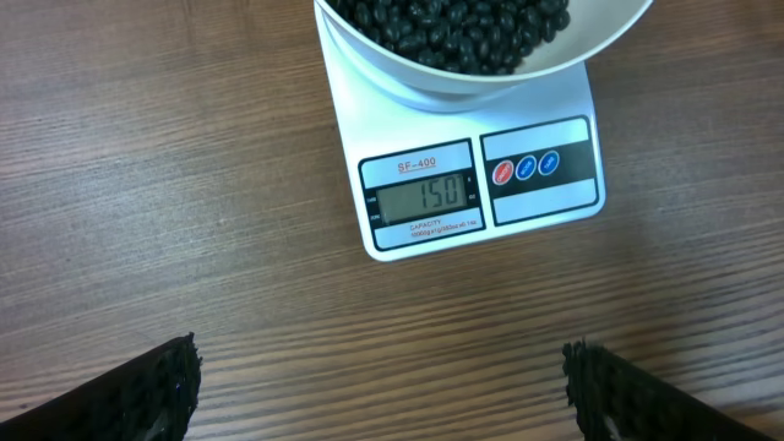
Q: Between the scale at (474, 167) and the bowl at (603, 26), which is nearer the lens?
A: The bowl.
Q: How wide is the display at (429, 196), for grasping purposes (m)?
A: 0.020 meters.
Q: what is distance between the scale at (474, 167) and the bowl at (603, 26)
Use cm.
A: 9.3 centimeters.
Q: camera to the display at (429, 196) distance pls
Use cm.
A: 23.6 centimeters.
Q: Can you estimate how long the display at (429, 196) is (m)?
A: 0.050 meters.
